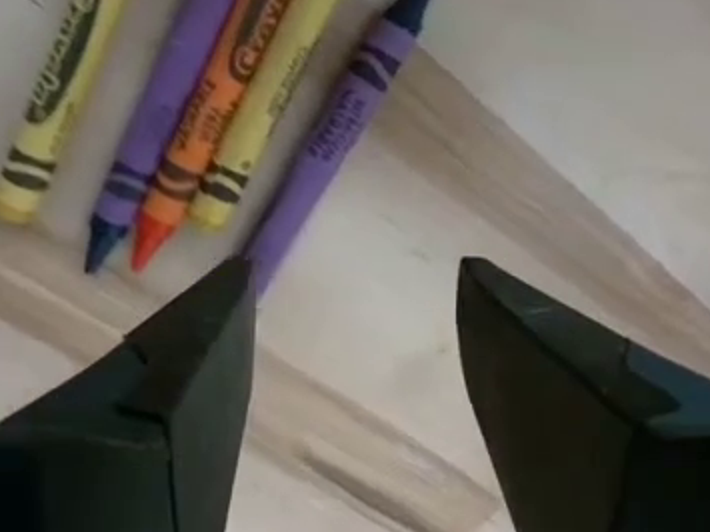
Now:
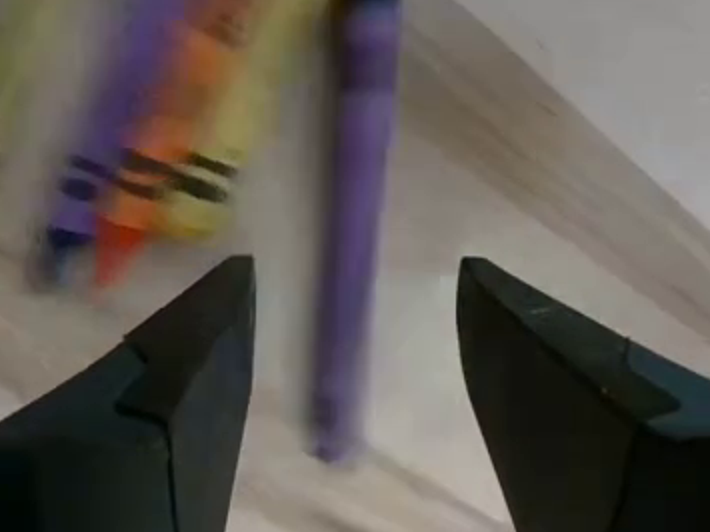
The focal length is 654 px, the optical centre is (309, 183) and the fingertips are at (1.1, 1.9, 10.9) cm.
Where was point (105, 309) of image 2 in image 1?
[139, 287]
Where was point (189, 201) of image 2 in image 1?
[210, 201]
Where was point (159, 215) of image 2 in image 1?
[187, 213]
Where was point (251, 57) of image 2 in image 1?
[262, 90]
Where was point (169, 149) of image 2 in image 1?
[198, 161]
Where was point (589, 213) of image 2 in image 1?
[521, 212]
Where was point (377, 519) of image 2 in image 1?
[351, 459]
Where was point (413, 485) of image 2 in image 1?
[379, 429]
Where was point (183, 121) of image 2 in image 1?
[210, 140]
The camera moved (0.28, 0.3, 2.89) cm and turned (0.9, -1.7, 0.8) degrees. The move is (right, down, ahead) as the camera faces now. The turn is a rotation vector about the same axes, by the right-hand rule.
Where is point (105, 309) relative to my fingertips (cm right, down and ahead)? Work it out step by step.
Same point in image 1: (139, 287)
Lens distortion: small
Without the rotation = (139, 287) rotated by (-0.9, 1.7, -0.8) degrees = (161, 299)
Disparity in x = 161 - 105 = 56 px
Pixels from centre = 161 - 309 = -148 px
Depth = (focal length * move right - pixels from centre * move ahead) / disparity = (654 * 0.28 - (-148) * 2.89) / 56 = (183.12 - (-427.72)) / 56 = 610.84 / 56 = 10.9 cm
Right of the camera = (x - centre x) * depth / focal length = (105 - 309) * 10.9 / 654 = -3.4 cm
Down from the camera = (y - centre y) * depth / focal length = (309 - 183) * 10.9 / 654 = 2.1 cm
From the fingertips = (right, down, depth) - fingertips = (-3.4, 2.1, 10.9) - (1.1, 1.9, 10.9) = (-4.5, 0.2, 0.0) cm
Between the fingers? maybe
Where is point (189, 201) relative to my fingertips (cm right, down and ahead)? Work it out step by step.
Same point in image 1: (210, 201)
Lens distortion: small
Without the rotation = (210, 201) rotated by (-0.9, 1.7, -0.8) degrees = (230, 212)
Disparity in x = 230 - 189 = 41 px
Pixels from centre = 230 - 309 = -79 px
Depth = (focal length * move right - pixels from centre * move ahead) / disparity = (654 * 0.28 - (-79) * 2.89) / 41 = (183.12 - (-228.31)) / 41 = 411.43 / 41 = 10.0 cm
Right of the camera = (x - centre x) * depth / focal length = (189 - 309) * 10.0 / 654 = -1.8 cm
Down from the camera = (y - centre y) * depth / focal length = (201 - 183) * 10.0 / 654 = 0.3 cm
From the fingertips = (right, down, depth) - fingertips = (-1.8, 0.3, 10.0) - (1.1, 1.9, 10.9) = (-2.9, -1.6, -0.9) cm
Between the fingers? maybe
